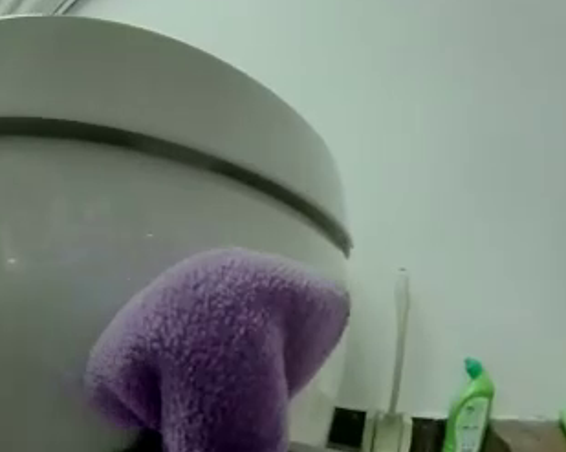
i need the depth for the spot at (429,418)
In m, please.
That's 0.484 m.
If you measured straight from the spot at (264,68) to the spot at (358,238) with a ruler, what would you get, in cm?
Roughly 57.1 cm in a straight line.
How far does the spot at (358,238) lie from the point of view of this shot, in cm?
Looks like 62.5 cm.
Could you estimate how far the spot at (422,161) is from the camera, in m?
Approximately 0.630 m.
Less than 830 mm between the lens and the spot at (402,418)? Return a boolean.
True
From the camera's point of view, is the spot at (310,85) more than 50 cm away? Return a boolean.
True
